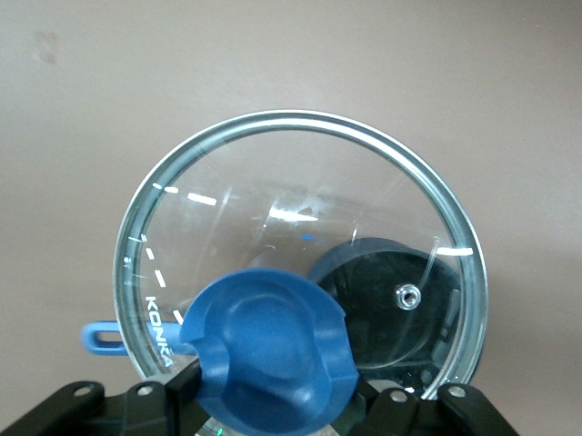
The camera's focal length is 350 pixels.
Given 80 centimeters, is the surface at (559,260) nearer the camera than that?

Yep

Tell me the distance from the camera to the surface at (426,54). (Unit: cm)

35.4 centimeters

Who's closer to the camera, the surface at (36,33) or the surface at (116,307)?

The surface at (116,307)

